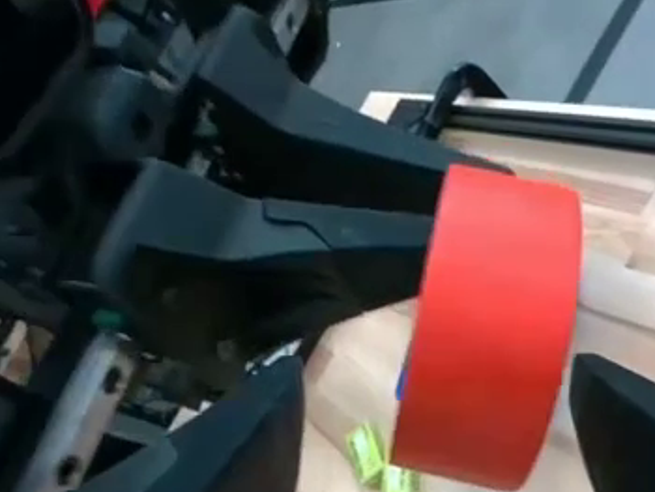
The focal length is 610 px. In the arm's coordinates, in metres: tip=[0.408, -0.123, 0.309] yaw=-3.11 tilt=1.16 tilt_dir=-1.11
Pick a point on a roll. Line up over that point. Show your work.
Roll: at (494, 326)
Where the gripper would land: (452, 390)
Gap right in the picture: about 0.012 m
Gap up in the picture: about 0.007 m
Picture right, in the arm's axes = (cos(yaw), sin(yaw)) = (cos(-3.11), sin(-3.11)) = (-1.000, -0.032)
Picture up, in the arm's axes = (-sin(yaw), cos(yaw)) = (0.032, -1.000)
Move = gap right * picture right + gap up * picture up = 0.012 * (-1.000, -0.032) + 0.007 * (0.032, -1.000) = (-0.012, -0.007) m
New position = tip + move = (0.408, -0.123) + (-0.012, -0.007) = (0.396, -0.130) m
Length of the move = sqrt((-0.012)^2 + (-0.007)^2) = 0.014 m
Lined up before moving (within 0.02 m)? 0.014 < 0.02, so yes
